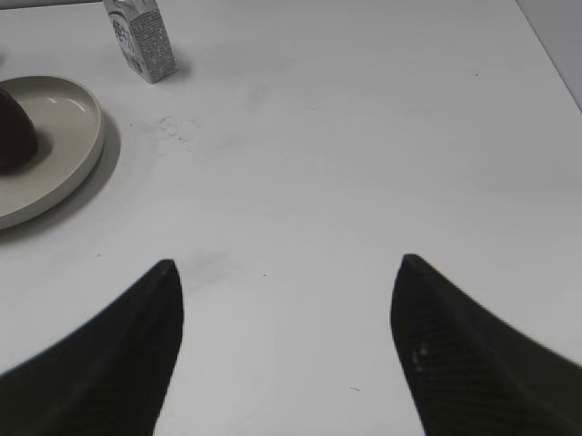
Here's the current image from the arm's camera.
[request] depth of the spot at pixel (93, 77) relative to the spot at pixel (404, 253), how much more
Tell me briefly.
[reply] 19.3 cm farther.
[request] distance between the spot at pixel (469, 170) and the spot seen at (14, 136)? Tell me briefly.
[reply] The distance is about 45.2 cm.
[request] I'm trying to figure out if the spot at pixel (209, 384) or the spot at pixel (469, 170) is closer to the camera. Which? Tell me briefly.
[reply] The closer one is the spot at pixel (209, 384).
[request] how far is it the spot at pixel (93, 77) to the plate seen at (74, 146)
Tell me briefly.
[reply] Approximately 13.2 cm.
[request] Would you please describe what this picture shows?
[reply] Two dark gripper fingers reach over a mostly bare, light-colored tabletop, with a dark rounded object on a grayish beige plate at the left edge and a gray, patterned, box-like object near the top left.
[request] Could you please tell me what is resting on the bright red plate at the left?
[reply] The plate at the left is actually a grayish beige rather than bright red, and a dark brown, rounded object is resting on it.
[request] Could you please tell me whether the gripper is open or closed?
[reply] The gripper is open, with a wide gap between its two fingers.
